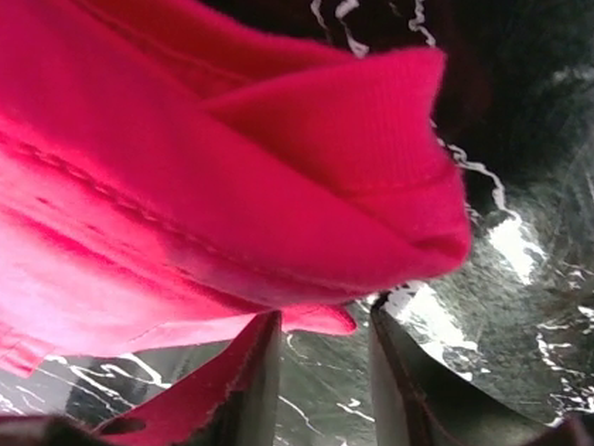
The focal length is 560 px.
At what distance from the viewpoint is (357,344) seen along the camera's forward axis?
0.162 meters

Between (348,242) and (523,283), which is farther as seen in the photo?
(523,283)

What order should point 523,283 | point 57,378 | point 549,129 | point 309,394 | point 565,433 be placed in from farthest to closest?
point 57,378 → point 309,394 → point 523,283 → point 549,129 → point 565,433

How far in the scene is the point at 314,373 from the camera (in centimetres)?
18.4

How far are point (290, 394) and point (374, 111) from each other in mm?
152

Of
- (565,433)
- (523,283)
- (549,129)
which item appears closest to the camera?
(565,433)

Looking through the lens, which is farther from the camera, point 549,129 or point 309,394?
point 309,394

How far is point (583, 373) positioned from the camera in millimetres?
138

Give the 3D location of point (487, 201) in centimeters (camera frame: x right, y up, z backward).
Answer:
(3.7, 0.4, -10.5)

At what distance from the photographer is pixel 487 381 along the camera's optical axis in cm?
15.5

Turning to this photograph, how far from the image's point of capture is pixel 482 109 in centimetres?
9.1

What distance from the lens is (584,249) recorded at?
0.350ft

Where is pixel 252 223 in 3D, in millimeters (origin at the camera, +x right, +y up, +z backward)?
(-6, 0, -72)

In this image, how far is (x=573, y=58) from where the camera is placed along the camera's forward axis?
8.0 centimetres

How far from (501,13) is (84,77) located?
0.186 feet

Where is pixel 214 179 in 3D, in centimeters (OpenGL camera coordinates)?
(-1.0, 0.5, -7.1)

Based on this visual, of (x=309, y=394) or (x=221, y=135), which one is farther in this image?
(x=309, y=394)

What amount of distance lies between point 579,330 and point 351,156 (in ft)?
0.276

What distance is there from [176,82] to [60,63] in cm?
1.7

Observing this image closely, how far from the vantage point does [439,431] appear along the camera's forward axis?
0.224ft

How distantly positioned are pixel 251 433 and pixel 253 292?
0.103ft

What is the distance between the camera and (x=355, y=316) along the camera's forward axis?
0.492 feet
